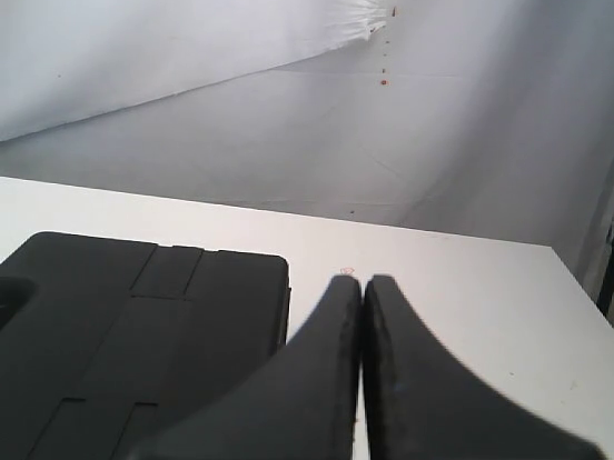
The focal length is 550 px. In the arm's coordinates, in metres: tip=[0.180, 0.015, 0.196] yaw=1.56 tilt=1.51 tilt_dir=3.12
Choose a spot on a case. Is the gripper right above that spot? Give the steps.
Case: pixel (124, 335)
Going straight down, the gripper lands: below the image
Offset right in the image ≈ -0.127 m
Offset up in the image ≈ 0.200 m
Image right, in the arm's axes = (cos(yaw), sin(yaw)) = (cos(1.56), sin(1.56)) = (0.011, 1.000)
Image up, in the arm's axes = (-sin(yaw), cos(yaw)) = (-1.000, 0.011)
Move = offset right × image right + offset up × image up = -0.127 × (0.011, 1.000) + 0.200 × (-1.000, 0.011) = (-0.201, -0.125) m
New position = tip + move = (0.180, 0.015) + (-0.201, -0.125) = (-0.021, -0.110) m
Length of the move = √((-0.201)² + (-0.125)²) = 0.237 m
Lined up (within 0.02 m)? 0.237 ≥ 0.02, so no
